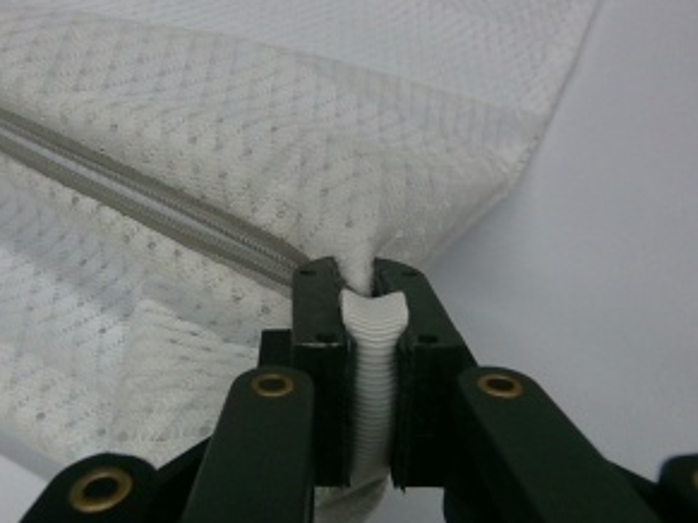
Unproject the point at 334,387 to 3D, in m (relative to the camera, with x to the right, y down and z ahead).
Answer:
(-0.002, 0.019, 0.078)

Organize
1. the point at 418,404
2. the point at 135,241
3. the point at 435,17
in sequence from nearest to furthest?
the point at 418,404, the point at 135,241, the point at 435,17

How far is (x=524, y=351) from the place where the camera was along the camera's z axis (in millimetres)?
162

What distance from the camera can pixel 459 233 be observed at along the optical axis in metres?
0.178

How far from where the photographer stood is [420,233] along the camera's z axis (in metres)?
0.154

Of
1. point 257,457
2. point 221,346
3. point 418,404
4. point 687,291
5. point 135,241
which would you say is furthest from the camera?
point 687,291

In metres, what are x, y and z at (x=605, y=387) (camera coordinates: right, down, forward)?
(0.076, 0.037, 0.159)

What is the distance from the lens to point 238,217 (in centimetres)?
14.4

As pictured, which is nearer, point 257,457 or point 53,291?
point 257,457

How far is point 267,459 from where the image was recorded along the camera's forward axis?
57 mm

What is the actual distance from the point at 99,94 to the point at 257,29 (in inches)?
3.86

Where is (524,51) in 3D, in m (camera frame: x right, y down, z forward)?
(0.081, -0.098, 0.251)

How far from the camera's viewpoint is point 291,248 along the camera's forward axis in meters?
0.137

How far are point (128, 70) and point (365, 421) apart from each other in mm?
140

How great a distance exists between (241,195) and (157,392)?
5.7 cm

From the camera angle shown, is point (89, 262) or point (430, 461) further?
point (89, 262)

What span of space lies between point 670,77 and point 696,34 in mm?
48

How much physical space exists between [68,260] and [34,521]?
0.379 feet

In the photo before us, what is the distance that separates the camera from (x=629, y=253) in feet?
0.627

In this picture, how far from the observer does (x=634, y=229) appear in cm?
19.8

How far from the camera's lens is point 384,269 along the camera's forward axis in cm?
10.9

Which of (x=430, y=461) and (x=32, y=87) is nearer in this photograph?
(x=430, y=461)

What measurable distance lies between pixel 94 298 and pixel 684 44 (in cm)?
30.0
